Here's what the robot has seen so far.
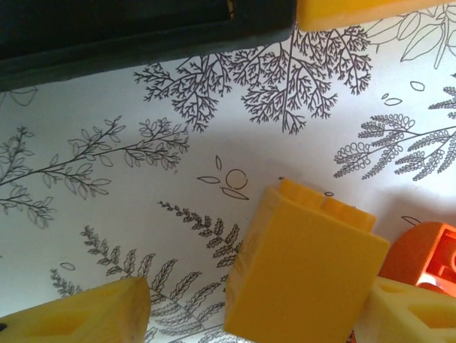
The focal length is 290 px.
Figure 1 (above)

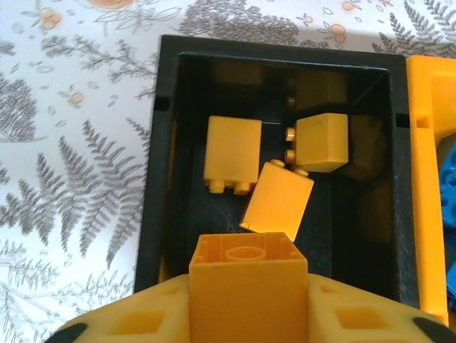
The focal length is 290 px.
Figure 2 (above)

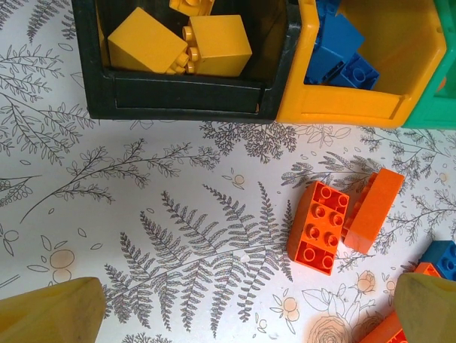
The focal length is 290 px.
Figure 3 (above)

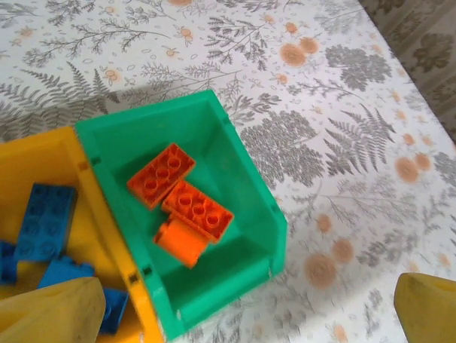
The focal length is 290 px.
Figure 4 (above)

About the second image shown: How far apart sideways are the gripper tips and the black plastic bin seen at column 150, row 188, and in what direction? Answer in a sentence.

Centering the tool tip on the black plastic bin seen at column 150, row 188 calls for a sideways translation of 4.1cm left.

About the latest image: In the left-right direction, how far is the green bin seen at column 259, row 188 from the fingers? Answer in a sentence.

Centering the tool tip on the green bin seen at column 259, row 188 calls for a sideways translation of 1.2cm right.

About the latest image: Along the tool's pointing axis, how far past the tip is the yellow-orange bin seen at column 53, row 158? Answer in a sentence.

In the gripper's forward direction, the gap from the tips to the yellow-orange bin seen at column 53, row 158 measures 14.0cm.

